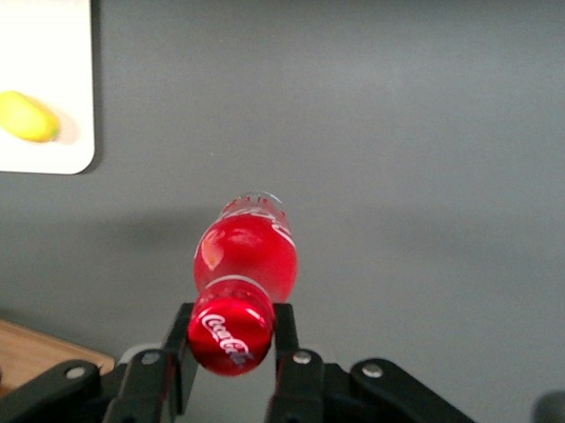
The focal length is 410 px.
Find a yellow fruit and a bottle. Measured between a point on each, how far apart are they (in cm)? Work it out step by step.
Yellow fruit: at (21, 115), depth ≈ 48.1 cm
Bottle: at (245, 264), depth ≈ 16.8 cm
Difference in the image plane ≈ 30.1 cm
Depth difference = 48.1 - 16.8 = 31.3 cm
Straight-line distance = sqrt(difference in the image plane^2 + depth difference^2) = sqrt(30.1^2 + 31.3^2) = 43.4 cm
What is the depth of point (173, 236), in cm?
55.4
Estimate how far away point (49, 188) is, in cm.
54.5
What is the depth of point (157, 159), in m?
0.535
